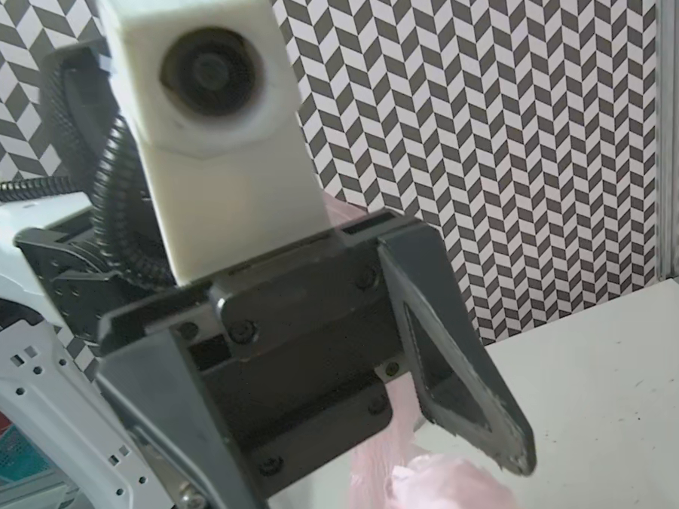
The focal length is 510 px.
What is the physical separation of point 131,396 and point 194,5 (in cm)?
8.6

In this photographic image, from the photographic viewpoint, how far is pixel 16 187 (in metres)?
0.348

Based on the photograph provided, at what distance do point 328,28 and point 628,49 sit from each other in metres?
0.424

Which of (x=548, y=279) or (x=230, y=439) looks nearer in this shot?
(x=230, y=439)

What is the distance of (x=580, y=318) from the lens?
76.7 cm

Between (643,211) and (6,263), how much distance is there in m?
0.822

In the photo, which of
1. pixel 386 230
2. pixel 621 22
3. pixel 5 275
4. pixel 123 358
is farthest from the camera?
pixel 621 22

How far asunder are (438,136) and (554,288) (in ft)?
1.046

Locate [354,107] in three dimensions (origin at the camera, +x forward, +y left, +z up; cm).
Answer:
(71.2, -3.2, 18.0)

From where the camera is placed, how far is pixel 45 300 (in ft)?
1.063

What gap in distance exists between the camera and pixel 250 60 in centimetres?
12.9

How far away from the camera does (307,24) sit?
68.0 centimetres

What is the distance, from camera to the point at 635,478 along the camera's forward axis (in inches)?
19.33

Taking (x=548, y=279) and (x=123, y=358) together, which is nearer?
(x=123, y=358)

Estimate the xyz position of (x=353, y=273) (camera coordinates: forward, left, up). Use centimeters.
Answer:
(16.4, -0.6, -0.7)

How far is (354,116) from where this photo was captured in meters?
0.716

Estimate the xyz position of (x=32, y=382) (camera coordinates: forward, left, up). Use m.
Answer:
(0.455, 0.226, -0.097)

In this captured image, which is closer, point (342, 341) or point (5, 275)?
point (342, 341)

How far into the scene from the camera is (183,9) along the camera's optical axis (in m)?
0.120

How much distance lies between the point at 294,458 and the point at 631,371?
0.638 metres

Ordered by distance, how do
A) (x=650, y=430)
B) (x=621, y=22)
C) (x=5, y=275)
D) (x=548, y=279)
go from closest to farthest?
(x=5, y=275), (x=650, y=430), (x=621, y=22), (x=548, y=279)

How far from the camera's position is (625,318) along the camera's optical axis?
73.6cm

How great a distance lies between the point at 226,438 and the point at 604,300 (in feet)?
2.830
